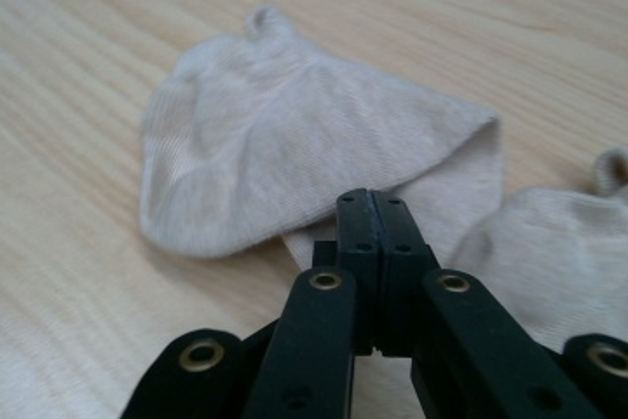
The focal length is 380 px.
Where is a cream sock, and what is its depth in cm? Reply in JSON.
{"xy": [281, 126], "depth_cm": 10.6}
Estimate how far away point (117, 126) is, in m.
0.129
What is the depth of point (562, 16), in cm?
17.8
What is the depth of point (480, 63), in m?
0.158
